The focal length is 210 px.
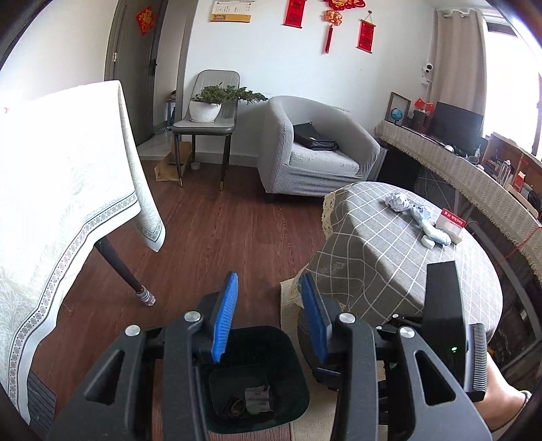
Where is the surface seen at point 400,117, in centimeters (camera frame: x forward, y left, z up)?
(141.9, -118.4, 96.7)

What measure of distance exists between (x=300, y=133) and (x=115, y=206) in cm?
127.6

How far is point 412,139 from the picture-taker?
1187mm

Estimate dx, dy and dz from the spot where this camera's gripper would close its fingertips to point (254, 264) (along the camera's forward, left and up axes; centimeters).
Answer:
(79.4, 6.4, -14.0)

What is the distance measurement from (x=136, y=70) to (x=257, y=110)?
1605mm

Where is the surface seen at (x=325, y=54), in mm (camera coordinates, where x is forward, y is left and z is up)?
(1212, -451, 1369)

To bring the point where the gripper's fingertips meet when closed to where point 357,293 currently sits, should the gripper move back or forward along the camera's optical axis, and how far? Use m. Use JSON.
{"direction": "forward", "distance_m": 0.183}

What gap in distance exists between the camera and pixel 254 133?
5.266 feet

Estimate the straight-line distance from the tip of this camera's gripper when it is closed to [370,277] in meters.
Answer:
0.226

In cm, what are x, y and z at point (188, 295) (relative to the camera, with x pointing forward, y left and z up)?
(73.4, 31.2, -27.4)

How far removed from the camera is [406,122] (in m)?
1.499

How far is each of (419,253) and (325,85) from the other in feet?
5.344

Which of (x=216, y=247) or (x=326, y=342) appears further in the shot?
(x=216, y=247)

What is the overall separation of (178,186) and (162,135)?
159.1 centimetres

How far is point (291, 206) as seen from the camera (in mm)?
1370

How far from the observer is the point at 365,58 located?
3.943ft

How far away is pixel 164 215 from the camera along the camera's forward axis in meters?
1.088

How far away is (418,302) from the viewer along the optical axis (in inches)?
8.31

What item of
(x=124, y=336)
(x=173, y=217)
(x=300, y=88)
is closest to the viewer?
(x=124, y=336)

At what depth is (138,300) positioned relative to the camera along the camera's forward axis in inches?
25.82

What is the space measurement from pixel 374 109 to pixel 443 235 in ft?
5.544

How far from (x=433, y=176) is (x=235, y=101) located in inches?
70.09

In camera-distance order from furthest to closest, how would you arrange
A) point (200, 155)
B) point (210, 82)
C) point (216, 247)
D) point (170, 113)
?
point (170, 113), point (200, 155), point (210, 82), point (216, 247)

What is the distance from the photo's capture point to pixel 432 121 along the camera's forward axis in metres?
1.324

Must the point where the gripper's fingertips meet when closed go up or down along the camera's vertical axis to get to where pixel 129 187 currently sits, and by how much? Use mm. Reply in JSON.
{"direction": "up", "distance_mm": 112}

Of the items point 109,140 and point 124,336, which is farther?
point 109,140

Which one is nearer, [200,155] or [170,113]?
[200,155]
